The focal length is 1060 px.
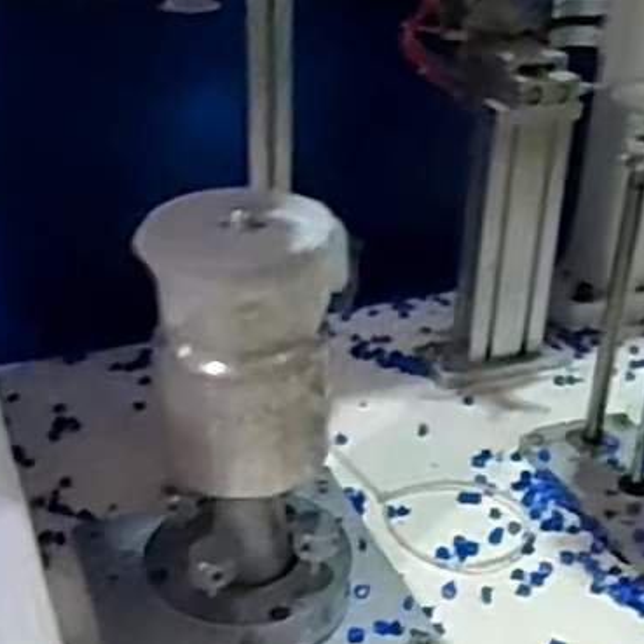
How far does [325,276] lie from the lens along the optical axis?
1.987ft

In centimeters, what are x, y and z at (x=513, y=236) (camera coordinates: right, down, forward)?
(17.5, -7.8, 96.0)

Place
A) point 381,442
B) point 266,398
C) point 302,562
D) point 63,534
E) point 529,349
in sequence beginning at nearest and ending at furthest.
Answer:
point 266,398 → point 302,562 → point 63,534 → point 381,442 → point 529,349

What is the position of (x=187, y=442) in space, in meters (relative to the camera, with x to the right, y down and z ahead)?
(-0.082, 0.074, 0.650)

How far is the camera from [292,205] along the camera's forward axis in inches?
24.99

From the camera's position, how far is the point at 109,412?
3.137ft

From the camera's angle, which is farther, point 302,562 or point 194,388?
point 302,562

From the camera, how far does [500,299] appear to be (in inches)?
38.88

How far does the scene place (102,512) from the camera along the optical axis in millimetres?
850

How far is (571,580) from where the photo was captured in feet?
2.504

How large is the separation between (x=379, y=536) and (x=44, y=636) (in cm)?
36.6

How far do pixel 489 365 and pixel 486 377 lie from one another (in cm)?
1.7

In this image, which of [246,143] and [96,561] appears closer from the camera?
[96,561]

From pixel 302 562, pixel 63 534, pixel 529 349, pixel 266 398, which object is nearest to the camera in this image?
pixel 266 398

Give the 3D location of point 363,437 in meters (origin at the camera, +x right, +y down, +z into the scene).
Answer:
(0.037, 0.101, 0.922)

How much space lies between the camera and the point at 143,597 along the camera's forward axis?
27.88 inches

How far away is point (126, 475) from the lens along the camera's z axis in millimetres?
887

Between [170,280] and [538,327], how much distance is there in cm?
49.6

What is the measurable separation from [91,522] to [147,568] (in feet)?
0.362

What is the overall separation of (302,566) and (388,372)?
33.2cm

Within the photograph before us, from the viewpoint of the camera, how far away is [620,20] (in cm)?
99.6

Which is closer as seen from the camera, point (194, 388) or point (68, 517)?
point (194, 388)

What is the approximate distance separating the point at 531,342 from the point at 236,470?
0.455 meters
